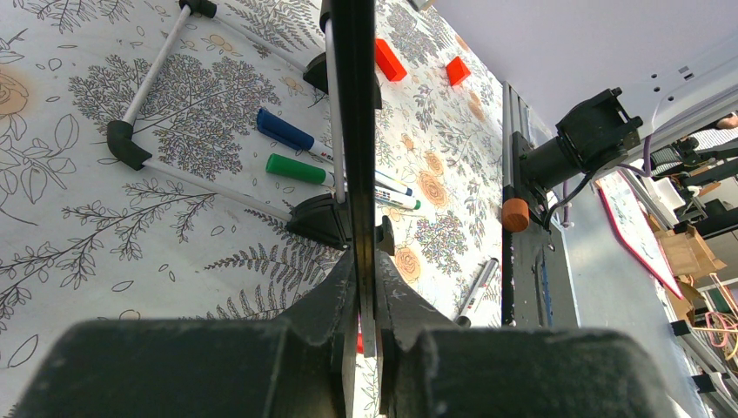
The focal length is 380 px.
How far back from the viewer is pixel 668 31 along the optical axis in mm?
672

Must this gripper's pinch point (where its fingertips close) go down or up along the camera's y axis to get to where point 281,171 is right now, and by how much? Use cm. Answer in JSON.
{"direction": "up", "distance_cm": 4.5}

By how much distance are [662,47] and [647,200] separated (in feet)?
2.359

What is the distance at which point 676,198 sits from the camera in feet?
4.214

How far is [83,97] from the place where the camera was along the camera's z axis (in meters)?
0.183

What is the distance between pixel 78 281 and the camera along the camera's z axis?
147 millimetres

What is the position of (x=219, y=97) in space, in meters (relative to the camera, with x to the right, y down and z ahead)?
(-0.098, -0.075, 0.242)

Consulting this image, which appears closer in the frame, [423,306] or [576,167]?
[423,306]

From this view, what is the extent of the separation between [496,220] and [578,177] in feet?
1.245

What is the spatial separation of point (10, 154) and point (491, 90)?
0.679 meters

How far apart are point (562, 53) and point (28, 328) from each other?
0.863 meters

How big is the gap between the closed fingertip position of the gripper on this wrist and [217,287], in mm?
82

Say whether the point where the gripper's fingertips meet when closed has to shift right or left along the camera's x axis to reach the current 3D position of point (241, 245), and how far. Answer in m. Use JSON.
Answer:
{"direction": "left", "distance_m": 0.068}

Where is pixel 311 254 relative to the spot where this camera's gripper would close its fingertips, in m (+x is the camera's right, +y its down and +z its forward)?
(-0.034, 0.007, 0.082)

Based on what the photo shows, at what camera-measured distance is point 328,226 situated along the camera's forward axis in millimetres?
223

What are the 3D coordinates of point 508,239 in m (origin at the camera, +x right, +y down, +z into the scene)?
(0.158, 0.031, 0.427)

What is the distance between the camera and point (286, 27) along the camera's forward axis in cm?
33.4

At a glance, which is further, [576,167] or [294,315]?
[576,167]

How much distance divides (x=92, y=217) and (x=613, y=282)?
2.288 feet

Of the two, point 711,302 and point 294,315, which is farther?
point 711,302

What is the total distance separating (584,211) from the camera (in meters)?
0.700

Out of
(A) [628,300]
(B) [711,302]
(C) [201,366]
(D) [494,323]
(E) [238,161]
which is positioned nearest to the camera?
(C) [201,366]

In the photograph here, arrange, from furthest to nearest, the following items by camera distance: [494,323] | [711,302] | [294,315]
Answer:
[711,302]
[494,323]
[294,315]

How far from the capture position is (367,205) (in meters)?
0.079

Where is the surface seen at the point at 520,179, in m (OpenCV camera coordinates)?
(0.210, -0.047, 0.522)

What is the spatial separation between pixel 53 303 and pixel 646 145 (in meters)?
0.584

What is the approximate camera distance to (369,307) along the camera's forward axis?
124 mm
